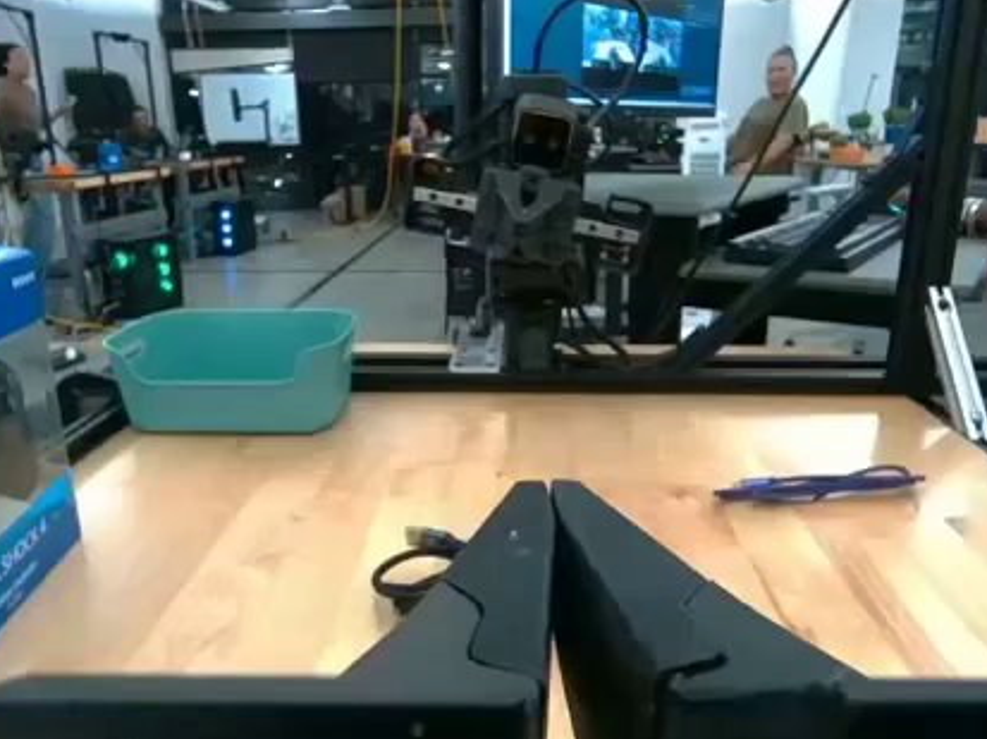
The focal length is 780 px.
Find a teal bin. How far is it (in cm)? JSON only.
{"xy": [197, 391], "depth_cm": 63.7}
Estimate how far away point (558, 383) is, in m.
0.751
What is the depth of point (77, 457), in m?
0.611
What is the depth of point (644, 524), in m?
0.500
